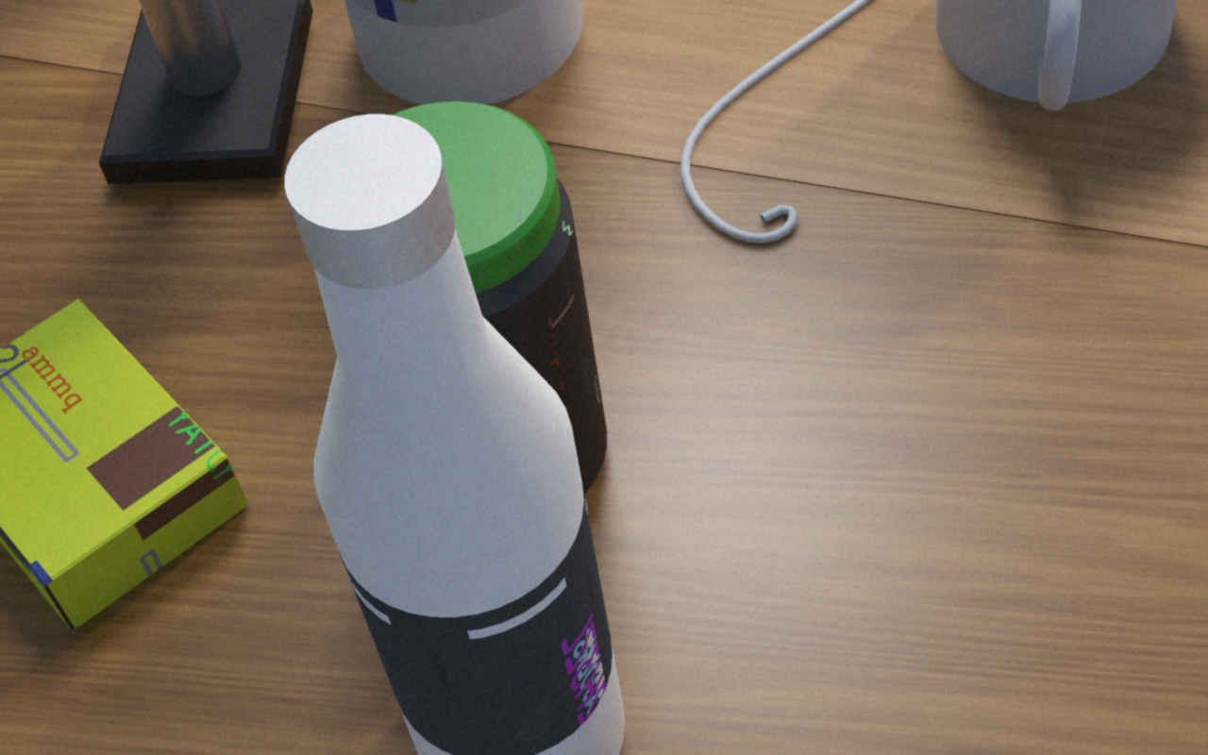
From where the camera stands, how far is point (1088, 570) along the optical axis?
0.547 meters

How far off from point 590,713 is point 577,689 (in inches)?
0.71

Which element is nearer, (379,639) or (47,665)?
(379,639)

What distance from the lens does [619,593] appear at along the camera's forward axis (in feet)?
1.829

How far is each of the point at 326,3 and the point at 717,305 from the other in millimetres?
223

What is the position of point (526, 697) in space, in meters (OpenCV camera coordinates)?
(-0.019, 0.079, 0.460)

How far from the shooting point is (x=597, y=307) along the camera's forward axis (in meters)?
0.626

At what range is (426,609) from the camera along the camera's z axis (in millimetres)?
422

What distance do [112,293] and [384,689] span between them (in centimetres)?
19.3

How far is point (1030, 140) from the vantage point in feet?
2.141

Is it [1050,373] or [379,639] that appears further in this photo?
[1050,373]

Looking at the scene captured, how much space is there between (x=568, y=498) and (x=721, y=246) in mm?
233

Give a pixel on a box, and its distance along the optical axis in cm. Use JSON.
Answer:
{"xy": [98, 466], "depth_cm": 57.0}

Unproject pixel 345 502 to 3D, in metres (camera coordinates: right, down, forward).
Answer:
(-0.057, 0.027, 0.407)

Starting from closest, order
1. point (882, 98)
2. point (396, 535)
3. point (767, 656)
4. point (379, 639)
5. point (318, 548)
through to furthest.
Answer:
point (396, 535)
point (379, 639)
point (767, 656)
point (318, 548)
point (882, 98)

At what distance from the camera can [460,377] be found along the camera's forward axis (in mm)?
383

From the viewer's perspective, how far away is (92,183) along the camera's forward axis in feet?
2.247

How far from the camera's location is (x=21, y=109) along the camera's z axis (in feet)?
2.340
